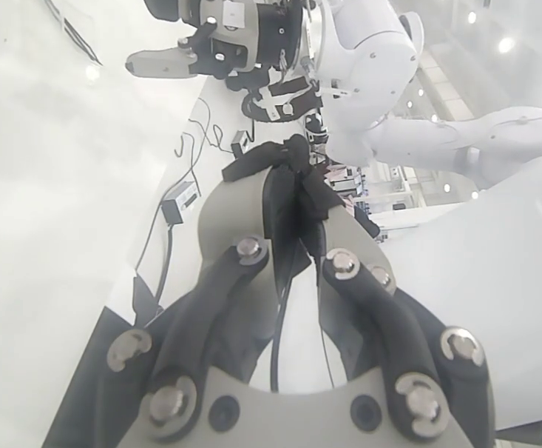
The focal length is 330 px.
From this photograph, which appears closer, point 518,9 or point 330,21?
point 330,21

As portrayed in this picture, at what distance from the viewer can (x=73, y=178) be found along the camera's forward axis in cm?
35.6

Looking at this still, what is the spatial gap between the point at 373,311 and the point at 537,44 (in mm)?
5694

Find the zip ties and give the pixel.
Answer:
(64, 25)

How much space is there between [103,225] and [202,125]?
178.8 centimetres

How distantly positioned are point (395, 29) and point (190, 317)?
0.333m

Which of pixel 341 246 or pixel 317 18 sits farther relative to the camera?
pixel 317 18

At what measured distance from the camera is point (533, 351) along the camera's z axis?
11.04 inches

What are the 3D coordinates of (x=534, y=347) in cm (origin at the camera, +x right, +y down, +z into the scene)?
(22.9, 10.4, 28.0)

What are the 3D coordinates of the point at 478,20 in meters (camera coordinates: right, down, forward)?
(3.275, -3.207, 4.466)

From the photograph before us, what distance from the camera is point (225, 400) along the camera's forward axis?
6.9 centimetres

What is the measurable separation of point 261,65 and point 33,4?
0.226 metres

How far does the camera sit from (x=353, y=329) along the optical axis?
0.085m

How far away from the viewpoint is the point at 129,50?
446 millimetres

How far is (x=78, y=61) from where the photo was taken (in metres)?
0.365

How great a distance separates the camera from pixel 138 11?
1.552 feet

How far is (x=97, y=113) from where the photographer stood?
1.276 ft
